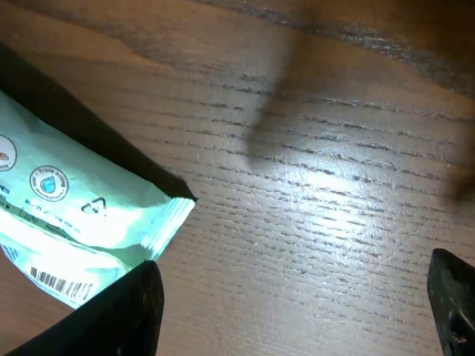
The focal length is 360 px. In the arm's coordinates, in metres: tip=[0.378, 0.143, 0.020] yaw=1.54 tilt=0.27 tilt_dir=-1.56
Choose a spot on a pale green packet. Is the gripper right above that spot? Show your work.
Pale green packet: at (81, 221)
Going straight down, the gripper lands at: (312, 218)
Error right in the image ~ -0.076 m
Error up in the image ~ -0.002 m
Image right, in the arm's axes = (cos(yaw), sin(yaw)) = (cos(1.54), sin(1.54)) = (0.031, 1.000)
Image up, in the arm's axes = (-sin(yaw), cos(yaw)) = (-1.000, 0.031)
Move = error right * image right + error up * image up = -0.076 * (0.031, 1.000) + (-0.002) * (-1.000, 0.031) = (0.000, -0.076) m
Goal = tip + move = (0.378, 0.143) + (0.000, -0.076) = (0.378, 0.067) m
Distance to move = sqrt(0.000**2 + (-0.076)**2) = 0.076 m
Lined up (within 0.02 m)? 0.076 >= 0.02, so no
